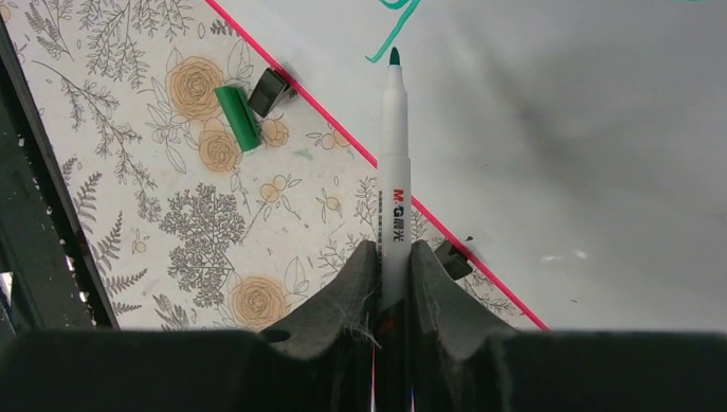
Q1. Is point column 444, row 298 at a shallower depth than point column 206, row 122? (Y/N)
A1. Y

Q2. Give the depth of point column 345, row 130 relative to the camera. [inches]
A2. 10.2 in

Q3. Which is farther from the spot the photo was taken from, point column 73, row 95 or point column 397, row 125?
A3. point column 73, row 95

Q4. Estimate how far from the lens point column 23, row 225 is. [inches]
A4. 13.3 in

